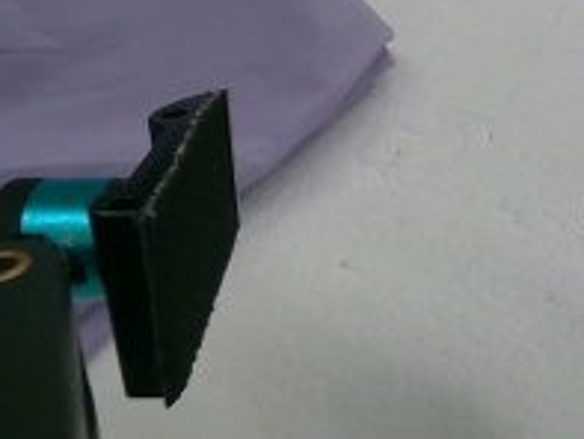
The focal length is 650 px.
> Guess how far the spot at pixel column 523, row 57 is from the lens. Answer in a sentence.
The distance between the lens and the spot at pixel column 523, row 57 is 8.6 inches.
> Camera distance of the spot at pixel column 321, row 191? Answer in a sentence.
From where the picture was taken, the spot at pixel column 321, row 191 is about 7.6 inches away.
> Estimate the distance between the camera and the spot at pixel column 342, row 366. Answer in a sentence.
Looking through the camera, the spot at pixel column 342, row 366 is about 6.1 inches away.
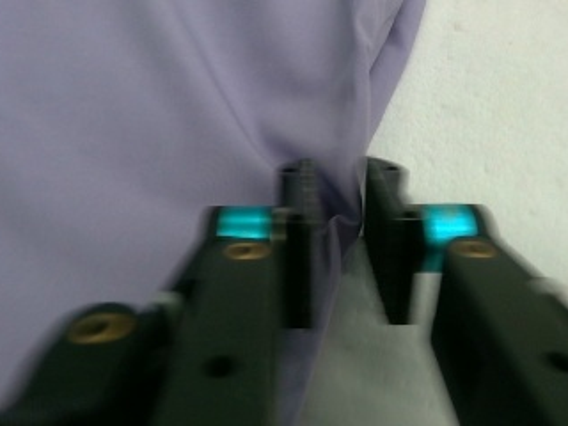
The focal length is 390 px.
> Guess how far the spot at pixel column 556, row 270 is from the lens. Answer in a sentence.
The distance between the lens and the spot at pixel column 556, row 270 is 4.0 inches.
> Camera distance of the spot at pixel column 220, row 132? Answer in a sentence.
From where the picture was taken, the spot at pixel column 220, row 132 is about 4.6 inches away.
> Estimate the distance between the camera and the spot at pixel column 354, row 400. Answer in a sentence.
Looking through the camera, the spot at pixel column 354, row 400 is about 3.6 inches away.
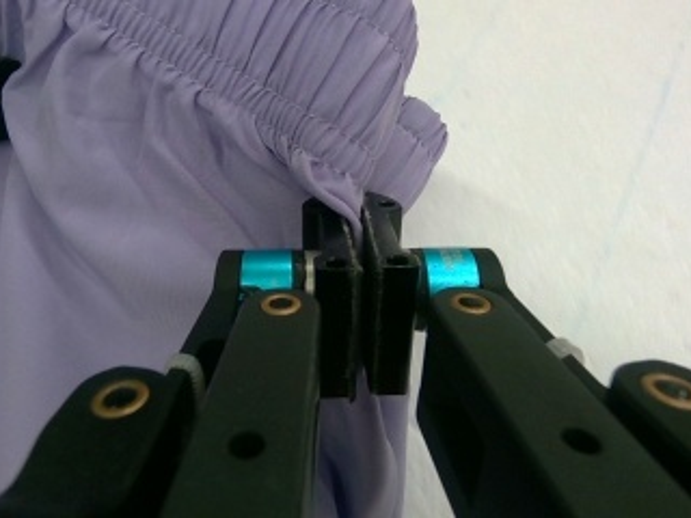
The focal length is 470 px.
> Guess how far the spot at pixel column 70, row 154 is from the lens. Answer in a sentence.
The distance between the lens and the spot at pixel column 70, row 154 is 4.7 inches.
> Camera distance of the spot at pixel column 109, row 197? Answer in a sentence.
From where the picture was taken, the spot at pixel column 109, row 197 is about 4.8 inches away.
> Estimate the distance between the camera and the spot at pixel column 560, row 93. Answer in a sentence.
Looking through the camera, the spot at pixel column 560, row 93 is about 7.2 inches away.
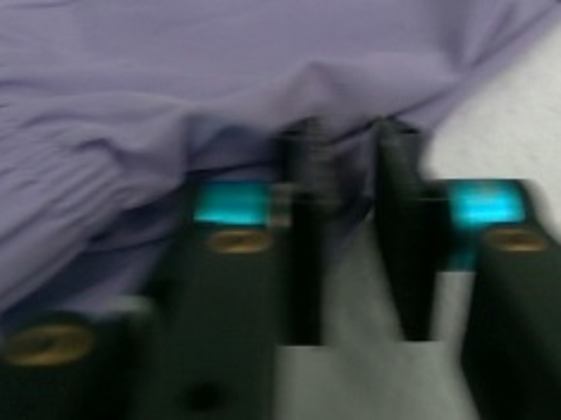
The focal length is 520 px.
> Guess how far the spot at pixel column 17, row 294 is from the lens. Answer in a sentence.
The distance between the lens and the spot at pixel column 17, row 294 is 3.1 inches.
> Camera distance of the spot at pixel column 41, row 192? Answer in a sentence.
From where the picture was taken, the spot at pixel column 41, row 192 is about 3.4 inches away.
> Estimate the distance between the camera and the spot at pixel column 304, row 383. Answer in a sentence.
Looking through the camera, the spot at pixel column 304, row 383 is about 4.0 inches away.
